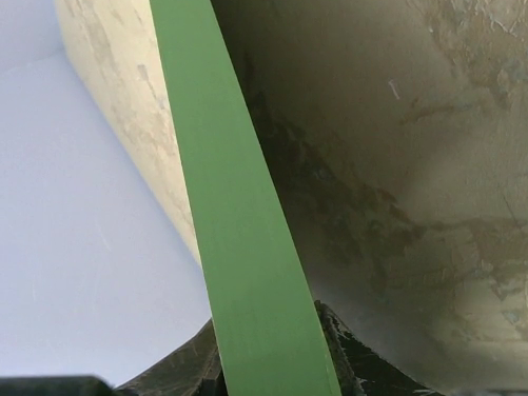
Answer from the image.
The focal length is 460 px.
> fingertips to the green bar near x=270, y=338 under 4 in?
yes
